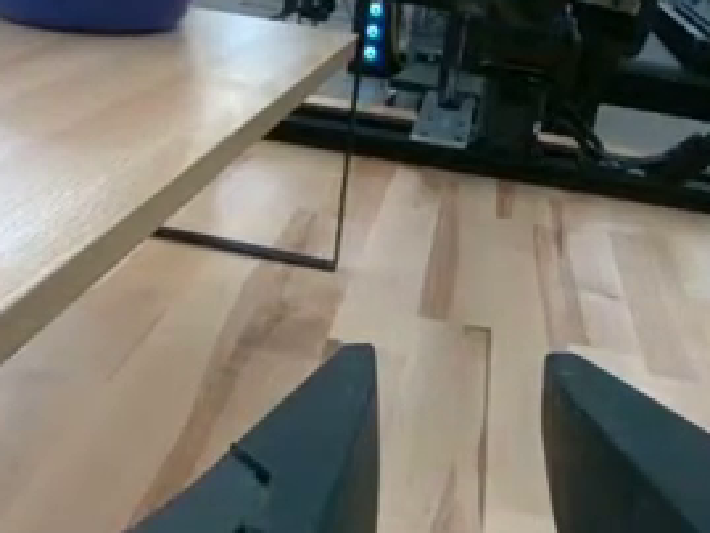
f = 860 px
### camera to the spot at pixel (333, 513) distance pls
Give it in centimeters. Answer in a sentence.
From the viewpoint of this photo, the spot at pixel (333, 513) is 6.8 cm away.

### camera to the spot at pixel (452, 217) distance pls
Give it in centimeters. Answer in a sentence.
From the viewpoint of this photo, the spot at pixel (452, 217) is 64.8 cm away.

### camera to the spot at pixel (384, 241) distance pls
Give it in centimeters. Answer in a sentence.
From the viewpoint of this photo, the spot at pixel (384, 241) is 59.5 cm away.

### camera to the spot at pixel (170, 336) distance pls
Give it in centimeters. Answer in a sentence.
From the viewpoint of this photo, the spot at pixel (170, 336) is 45.0 cm away.

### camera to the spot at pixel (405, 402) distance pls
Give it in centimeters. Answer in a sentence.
From the viewpoint of this photo, the spot at pixel (405, 402) is 41.0 cm away.

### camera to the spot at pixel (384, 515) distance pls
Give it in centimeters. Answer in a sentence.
From the viewpoint of this photo, the spot at pixel (384, 515) is 33.5 cm away.

